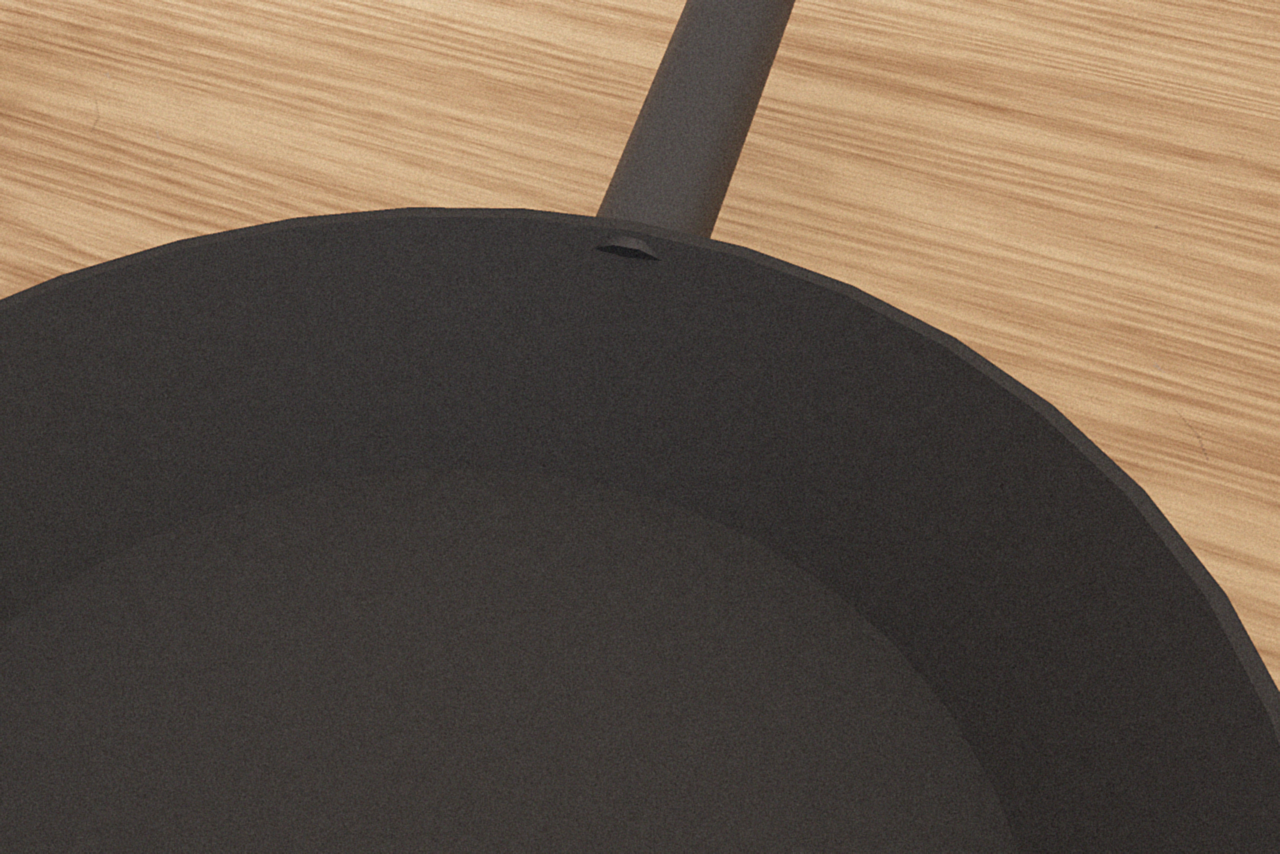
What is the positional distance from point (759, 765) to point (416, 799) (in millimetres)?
54

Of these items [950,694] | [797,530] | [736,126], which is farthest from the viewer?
[736,126]

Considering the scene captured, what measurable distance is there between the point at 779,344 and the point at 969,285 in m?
0.08

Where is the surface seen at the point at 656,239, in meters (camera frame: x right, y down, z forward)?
(0.003, -0.033, 0.269)

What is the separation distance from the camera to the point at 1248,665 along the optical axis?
0.656ft

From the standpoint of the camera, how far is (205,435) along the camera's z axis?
0.28 m

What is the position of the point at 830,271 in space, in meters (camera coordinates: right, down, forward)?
(0.042, -0.034, 0.334)

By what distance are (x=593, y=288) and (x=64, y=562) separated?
0.10 meters

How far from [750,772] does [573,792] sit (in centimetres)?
2.8

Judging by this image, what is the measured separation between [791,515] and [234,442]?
0.337 ft

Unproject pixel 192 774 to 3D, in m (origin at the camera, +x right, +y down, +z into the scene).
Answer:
(-0.070, 0.055, 0.237)

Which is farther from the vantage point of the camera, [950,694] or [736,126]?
[736,126]

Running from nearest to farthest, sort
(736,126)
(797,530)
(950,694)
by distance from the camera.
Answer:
(950,694) → (797,530) → (736,126)

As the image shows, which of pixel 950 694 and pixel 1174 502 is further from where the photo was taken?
pixel 1174 502

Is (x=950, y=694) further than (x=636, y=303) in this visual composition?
No

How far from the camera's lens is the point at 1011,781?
0.759 ft

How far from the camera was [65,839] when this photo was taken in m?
0.23

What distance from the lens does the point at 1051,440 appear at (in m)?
0.23

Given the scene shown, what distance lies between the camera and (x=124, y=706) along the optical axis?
0.25 m

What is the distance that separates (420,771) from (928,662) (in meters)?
0.08

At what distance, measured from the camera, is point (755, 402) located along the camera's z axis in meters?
0.27

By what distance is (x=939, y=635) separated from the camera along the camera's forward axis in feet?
0.81

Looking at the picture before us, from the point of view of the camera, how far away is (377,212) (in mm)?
275
